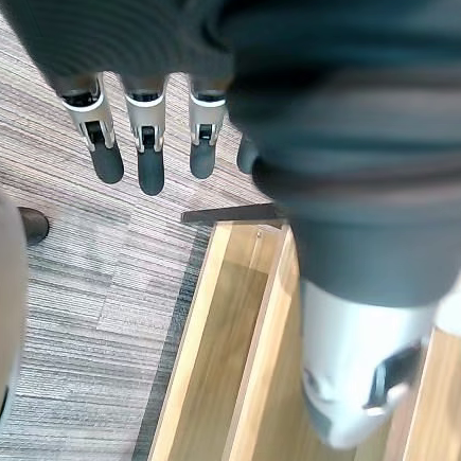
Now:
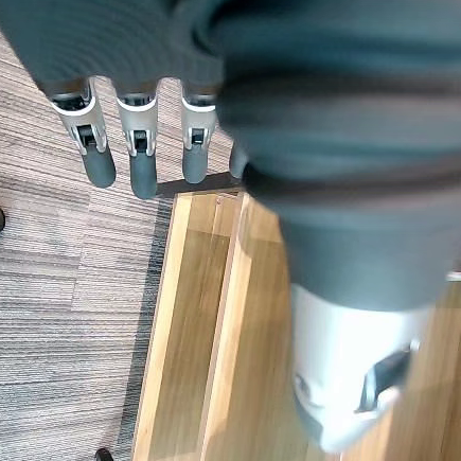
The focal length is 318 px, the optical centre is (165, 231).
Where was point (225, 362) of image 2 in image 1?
[253, 408]
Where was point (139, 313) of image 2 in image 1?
[164, 342]
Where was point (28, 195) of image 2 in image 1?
[73, 209]
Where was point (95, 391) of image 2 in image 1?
[109, 419]
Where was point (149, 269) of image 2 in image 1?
[180, 297]
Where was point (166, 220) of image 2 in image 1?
[203, 249]
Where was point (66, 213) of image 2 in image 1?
[105, 230]
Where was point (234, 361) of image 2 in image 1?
[264, 409]
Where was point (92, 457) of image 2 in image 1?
out of view
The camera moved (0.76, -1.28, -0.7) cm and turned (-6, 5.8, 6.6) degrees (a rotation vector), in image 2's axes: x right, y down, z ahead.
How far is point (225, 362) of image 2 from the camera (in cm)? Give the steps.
Match in image 1: (253, 408)
Lens distortion: small
Without the rotation = (253, 408) rotated by (6, -5.8, -6.6) degrees = (232, 355)
Disparity in x = 232 - 225 = 7 px, too small to triangulate
Depth ≈ 39.8 cm
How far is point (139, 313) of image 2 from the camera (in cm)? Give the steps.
Match in image 1: (164, 342)
Lens distortion: small
Without the rotation = (164, 342) rotated by (6, -5.8, -6.6) degrees = (143, 307)
Disparity in y = 307 - 313 = -6 px, too small to triangulate
Depth ≈ 63.2 cm
